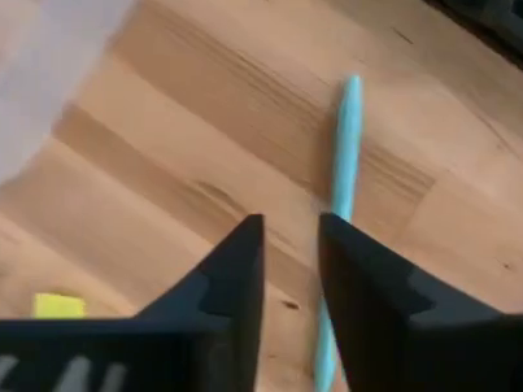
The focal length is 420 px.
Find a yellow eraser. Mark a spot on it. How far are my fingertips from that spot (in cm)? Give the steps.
Where the fingertips would meet: at (297, 230), depth: about 10.9 cm
Yellow eraser: at (56, 306), depth: about 19.0 cm
Forward = object depth - fingertip depth = 19.0 - 10.9 = 8.1 cm
Right of the fingertips: about -10.2 cm
Down from the fingertips: about 4.9 cm
Straight-line distance = sqrt(forward^2 + right^2 + down^2) = sqrt(8.1^2 + (-10.2)^2 + 4.9^2) = 13.9 cm
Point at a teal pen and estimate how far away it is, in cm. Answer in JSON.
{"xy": [349, 114], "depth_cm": 18.4}
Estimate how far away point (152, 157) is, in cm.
18.5
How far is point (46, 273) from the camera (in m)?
0.189
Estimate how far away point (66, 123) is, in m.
0.184
